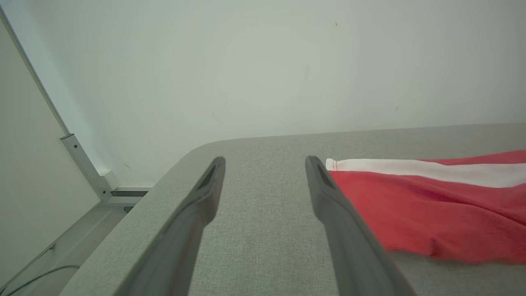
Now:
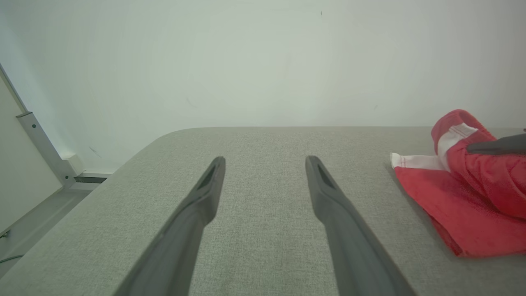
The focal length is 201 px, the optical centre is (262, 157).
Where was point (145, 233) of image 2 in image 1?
hidden
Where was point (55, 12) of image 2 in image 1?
[92, 43]
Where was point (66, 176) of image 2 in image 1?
[104, 191]
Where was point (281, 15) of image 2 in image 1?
[297, 29]
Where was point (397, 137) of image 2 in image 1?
[422, 138]
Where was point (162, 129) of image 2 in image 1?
[190, 143]
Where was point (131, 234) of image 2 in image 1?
hidden
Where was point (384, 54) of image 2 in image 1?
[401, 57]
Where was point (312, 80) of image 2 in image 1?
[330, 88]
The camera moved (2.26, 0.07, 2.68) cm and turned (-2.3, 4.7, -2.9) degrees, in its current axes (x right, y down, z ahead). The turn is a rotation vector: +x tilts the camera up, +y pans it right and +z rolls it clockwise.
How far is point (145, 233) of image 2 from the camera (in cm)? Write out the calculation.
Match in image 1: hidden, so can't triangulate
Estimated depth ≈ 24.1 cm
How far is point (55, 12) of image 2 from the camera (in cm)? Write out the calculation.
Match in image 1: (92, 43)
Lens distortion: too large to triangulate
Estimated depth ≈ 56.7 cm
